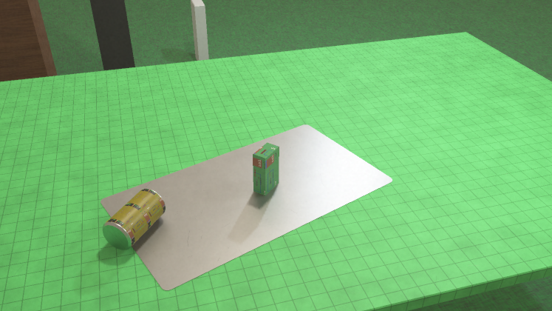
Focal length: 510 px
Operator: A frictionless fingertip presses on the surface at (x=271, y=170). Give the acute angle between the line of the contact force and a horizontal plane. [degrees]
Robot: 0°
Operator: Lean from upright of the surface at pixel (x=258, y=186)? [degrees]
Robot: 0°
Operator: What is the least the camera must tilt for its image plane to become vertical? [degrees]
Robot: 33°
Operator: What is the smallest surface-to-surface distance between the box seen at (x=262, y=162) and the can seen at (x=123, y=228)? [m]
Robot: 0.20 metres
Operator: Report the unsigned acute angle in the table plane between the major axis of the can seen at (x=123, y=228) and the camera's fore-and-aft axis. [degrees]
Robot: 23°
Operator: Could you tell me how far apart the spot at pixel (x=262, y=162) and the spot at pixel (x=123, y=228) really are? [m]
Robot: 0.31 metres
